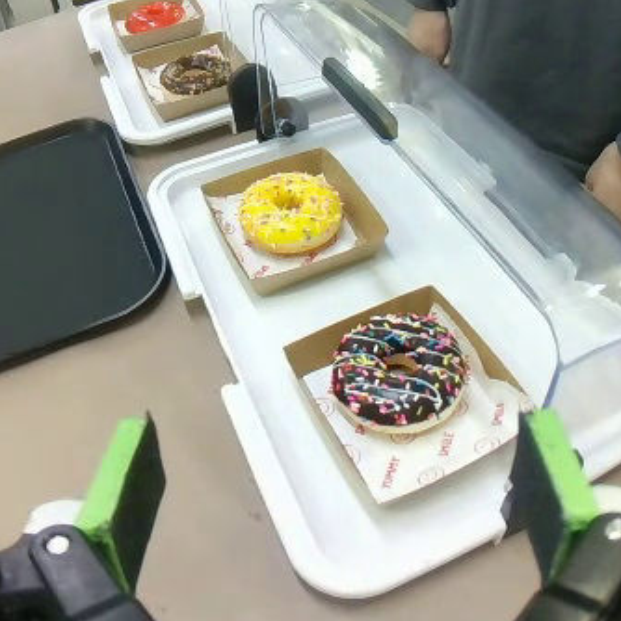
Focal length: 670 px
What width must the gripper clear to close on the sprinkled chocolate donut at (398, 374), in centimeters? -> ~9.3 cm
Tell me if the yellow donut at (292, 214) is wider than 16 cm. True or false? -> false
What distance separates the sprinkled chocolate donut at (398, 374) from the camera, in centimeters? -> ~44.4 cm
